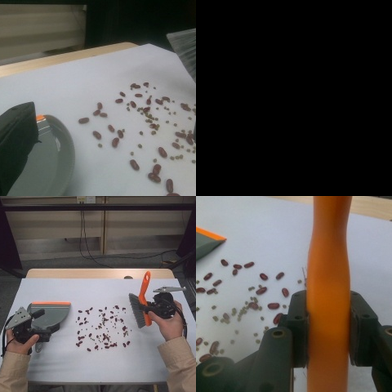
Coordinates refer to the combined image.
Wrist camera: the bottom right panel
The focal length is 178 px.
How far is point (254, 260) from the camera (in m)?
0.307
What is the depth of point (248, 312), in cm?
24.8
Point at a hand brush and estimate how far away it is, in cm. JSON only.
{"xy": [328, 257], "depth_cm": 8.2}
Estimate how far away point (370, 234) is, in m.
0.300
